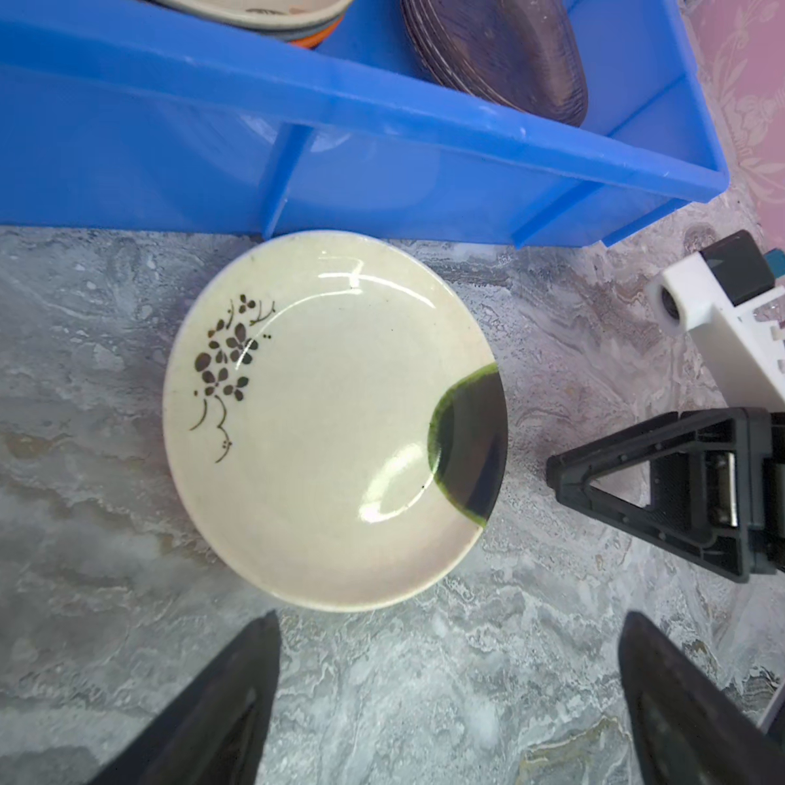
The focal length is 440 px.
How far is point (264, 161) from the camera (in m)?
0.15
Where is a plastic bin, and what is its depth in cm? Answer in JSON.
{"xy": [46, 112], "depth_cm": 10.8}
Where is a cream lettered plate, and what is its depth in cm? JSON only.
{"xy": [334, 404], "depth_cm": 19.7}
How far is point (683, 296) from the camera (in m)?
0.21
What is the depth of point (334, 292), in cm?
20.3
